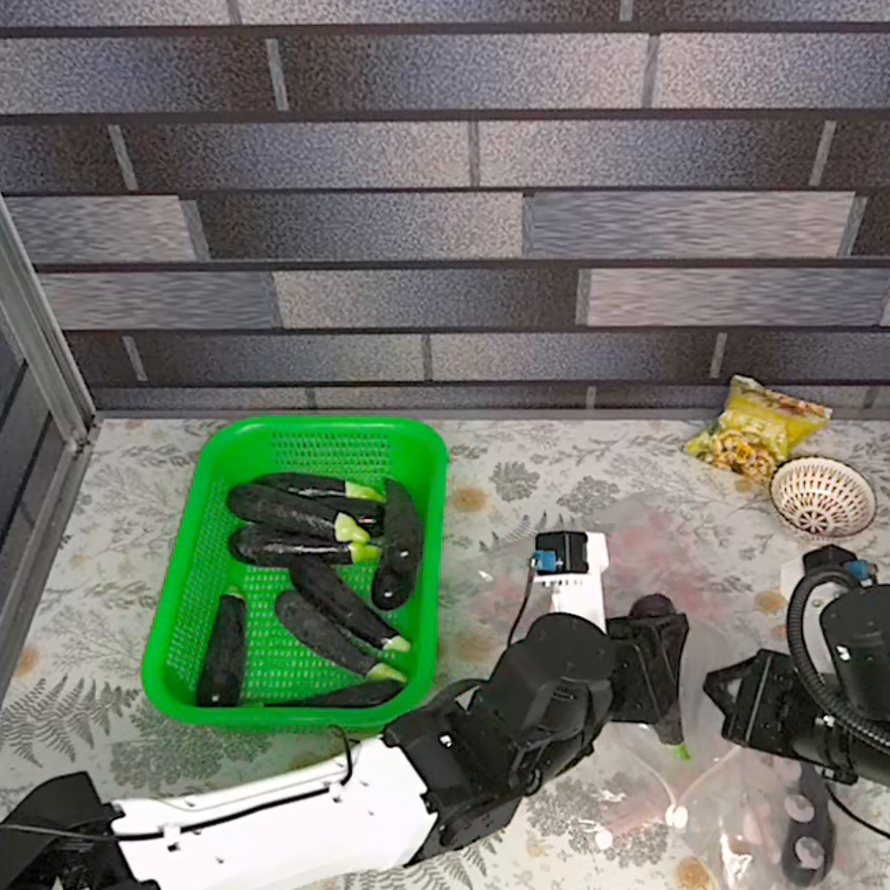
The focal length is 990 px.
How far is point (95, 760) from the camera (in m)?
0.950
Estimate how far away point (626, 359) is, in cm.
121.8
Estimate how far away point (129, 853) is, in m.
0.456
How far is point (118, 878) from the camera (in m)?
0.462
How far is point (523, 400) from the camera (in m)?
1.269
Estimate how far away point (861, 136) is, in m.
1.001
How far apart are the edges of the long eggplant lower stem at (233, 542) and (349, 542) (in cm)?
12.4
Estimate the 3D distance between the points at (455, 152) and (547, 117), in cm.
10.2
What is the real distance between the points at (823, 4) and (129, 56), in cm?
64.1
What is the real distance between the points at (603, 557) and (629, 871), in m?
0.332
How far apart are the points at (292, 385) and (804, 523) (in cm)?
63.9
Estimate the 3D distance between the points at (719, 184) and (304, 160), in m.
0.429
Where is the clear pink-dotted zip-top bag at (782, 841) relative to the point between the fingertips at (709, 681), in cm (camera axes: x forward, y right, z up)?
9.3, 8.1, -15.3
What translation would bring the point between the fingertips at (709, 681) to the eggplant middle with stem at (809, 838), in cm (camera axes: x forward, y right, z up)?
8.7, 10.3, -14.9
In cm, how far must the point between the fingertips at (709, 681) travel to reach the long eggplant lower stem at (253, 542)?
52.9
